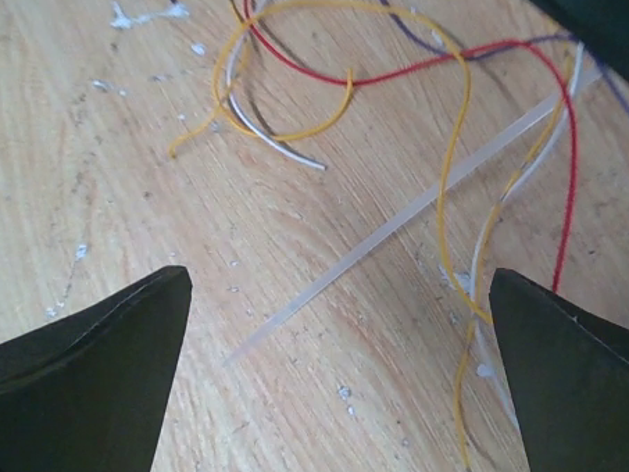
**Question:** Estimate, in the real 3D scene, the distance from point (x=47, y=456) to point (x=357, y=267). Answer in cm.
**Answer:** 15.4

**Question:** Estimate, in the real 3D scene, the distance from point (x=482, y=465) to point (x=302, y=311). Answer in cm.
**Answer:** 9.2

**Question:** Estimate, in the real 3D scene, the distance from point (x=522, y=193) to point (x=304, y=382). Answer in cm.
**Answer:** 11.7

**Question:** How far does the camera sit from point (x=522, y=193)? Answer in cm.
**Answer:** 21.6

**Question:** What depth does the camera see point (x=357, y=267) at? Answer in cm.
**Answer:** 22.6

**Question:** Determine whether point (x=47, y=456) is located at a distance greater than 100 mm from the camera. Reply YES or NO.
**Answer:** NO.

